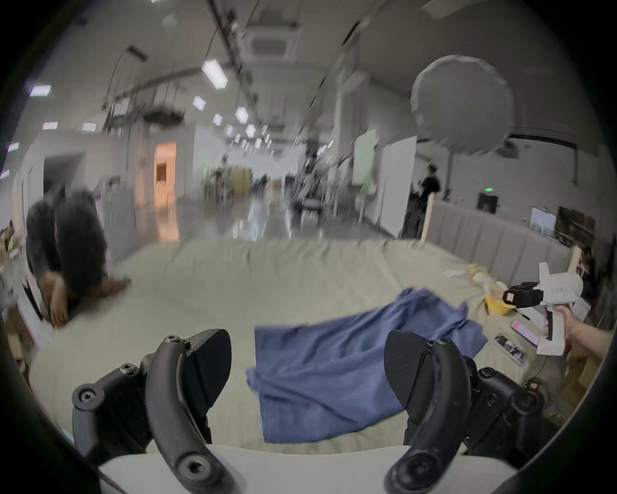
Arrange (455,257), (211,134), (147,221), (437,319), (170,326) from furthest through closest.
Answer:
(211,134)
(147,221)
(455,257)
(437,319)
(170,326)

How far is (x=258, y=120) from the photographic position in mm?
5826

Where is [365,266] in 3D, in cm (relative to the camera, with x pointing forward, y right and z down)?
(79.8, 25.5, 8.4)

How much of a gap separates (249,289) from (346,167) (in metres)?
5.867

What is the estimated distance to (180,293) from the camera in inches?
19.37

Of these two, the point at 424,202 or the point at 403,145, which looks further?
the point at 424,202

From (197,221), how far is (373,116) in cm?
672.8

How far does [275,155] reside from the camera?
21.216 ft

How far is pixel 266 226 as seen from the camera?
3260 millimetres

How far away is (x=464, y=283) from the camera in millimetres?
658

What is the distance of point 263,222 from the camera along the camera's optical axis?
3498 mm

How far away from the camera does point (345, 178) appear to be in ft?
18.480

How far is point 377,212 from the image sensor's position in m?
3.764

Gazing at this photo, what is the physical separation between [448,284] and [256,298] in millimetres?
790

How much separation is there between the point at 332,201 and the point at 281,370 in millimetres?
4621

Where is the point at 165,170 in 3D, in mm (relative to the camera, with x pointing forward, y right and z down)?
(5027, -5341, -2878)

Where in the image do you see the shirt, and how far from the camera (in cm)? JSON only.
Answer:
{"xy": [350, 361], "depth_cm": 33.1}

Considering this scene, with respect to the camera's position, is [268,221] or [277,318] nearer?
[277,318]

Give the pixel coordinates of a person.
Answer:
(73, 254)
